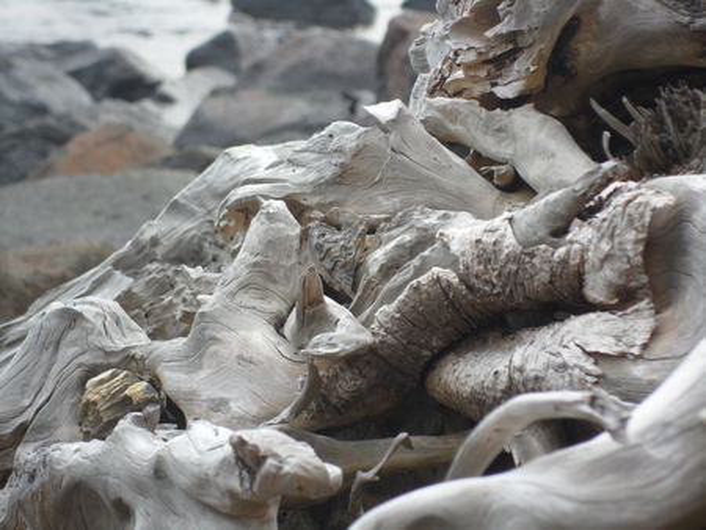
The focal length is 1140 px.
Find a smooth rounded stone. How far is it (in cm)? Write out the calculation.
Pixel: (261, 118)
Edge pixels: (182, 129), (350, 105)
Span in pixels = sqrt((350 - 182)**2 + (129 - 105)**2) = 170 px
Real span ~ 70.0 cm
Depth = focal length * real span / span in pixels = 1140 * 70.0 / 170 = 469.4 cm
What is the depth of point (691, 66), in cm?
226.5
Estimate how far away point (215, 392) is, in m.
2.19
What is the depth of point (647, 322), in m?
2.04
